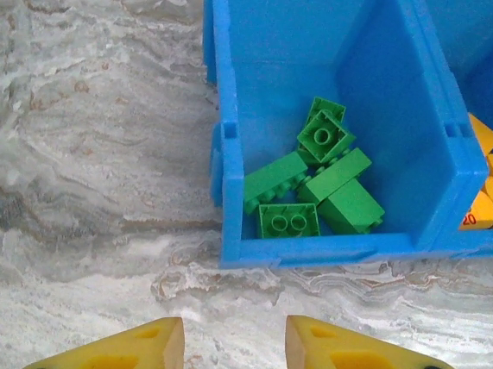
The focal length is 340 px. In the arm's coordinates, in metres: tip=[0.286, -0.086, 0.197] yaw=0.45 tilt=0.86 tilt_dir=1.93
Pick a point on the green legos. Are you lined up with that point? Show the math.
Green legos: at (315, 184)
Where the gripper would land if it went straight down: (207, 346)
Offset right in the image ≈ 0.084 m
Offset up in the image ≈ 0.124 m
Image right, in the arm's axes = (cos(yaw), sin(yaw)) = (cos(0.45), sin(0.45)) = (0.900, 0.435)
Image up, in the arm's axes = (-sin(yaw), cos(yaw)) = (-0.435, 0.900)
Move = offset right * image right + offset up * image up = 0.084 * (0.900, 0.435) + 0.124 * (-0.435, 0.900) = (0.022, 0.148) m
New position = tip + move = (0.286, -0.086) + (0.022, 0.148) = (0.308, 0.062) m
Distance to move = sqrt(0.022^2 + 0.148^2) = 0.150 m
Lined up (within 0.02 m)? 0.150 >= 0.02, so no
